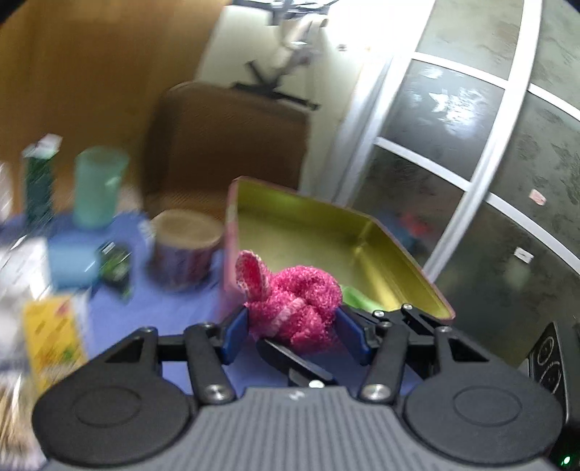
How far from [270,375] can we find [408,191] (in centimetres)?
53.3

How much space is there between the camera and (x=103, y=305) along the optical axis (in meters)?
0.209

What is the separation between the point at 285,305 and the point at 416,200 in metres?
0.540

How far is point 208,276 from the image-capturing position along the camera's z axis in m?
0.310

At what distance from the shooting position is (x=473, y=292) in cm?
46.3

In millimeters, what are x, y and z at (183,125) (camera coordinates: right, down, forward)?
(-188, -206, 390)

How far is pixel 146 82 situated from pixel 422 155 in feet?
1.927

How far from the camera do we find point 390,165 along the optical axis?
0.622 metres

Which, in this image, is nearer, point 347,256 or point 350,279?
point 350,279

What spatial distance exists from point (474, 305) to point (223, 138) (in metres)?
0.590

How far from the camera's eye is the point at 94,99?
28.4 centimetres

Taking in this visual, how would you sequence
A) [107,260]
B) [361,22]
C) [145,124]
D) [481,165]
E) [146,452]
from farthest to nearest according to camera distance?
[361,22]
[481,165]
[145,124]
[107,260]
[146,452]

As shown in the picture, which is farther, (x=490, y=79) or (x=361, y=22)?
(x=361, y=22)

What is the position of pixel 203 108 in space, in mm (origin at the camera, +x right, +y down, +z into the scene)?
(-159, -239, 396)

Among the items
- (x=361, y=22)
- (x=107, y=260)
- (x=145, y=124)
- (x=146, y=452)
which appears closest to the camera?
(x=146, y=452)

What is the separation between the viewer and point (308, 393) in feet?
0.202

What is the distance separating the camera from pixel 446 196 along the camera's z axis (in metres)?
0.524

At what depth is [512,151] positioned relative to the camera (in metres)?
0.379

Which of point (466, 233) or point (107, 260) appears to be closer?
point (107, 260)

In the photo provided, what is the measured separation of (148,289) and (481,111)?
68.3cm

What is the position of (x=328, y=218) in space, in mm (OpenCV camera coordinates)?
(63, -61, 533)

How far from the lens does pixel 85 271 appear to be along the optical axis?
0.664 ft

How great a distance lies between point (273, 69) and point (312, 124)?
187 millimetres
